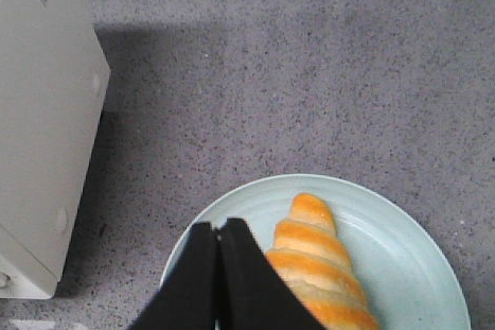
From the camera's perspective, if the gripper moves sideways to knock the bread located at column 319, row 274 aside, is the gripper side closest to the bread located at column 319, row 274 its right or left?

right

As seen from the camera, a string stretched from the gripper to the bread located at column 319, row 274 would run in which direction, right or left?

right

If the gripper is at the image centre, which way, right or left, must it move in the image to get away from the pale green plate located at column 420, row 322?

left

